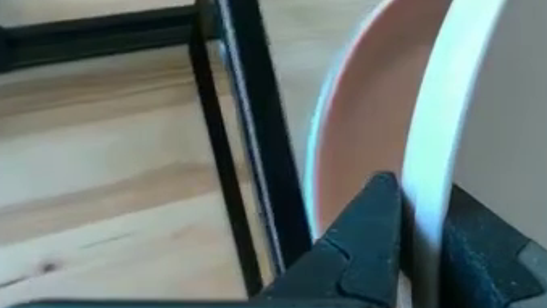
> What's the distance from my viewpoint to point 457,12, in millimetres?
It's 91 mm away.
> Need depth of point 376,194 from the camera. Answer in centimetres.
It's about 9.2 cm away.
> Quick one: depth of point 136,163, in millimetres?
The depth is 333 mm.
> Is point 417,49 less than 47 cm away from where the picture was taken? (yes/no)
Yes.
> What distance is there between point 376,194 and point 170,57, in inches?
That's roughly 10.6 in.
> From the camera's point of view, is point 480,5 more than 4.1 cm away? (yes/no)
Yes.
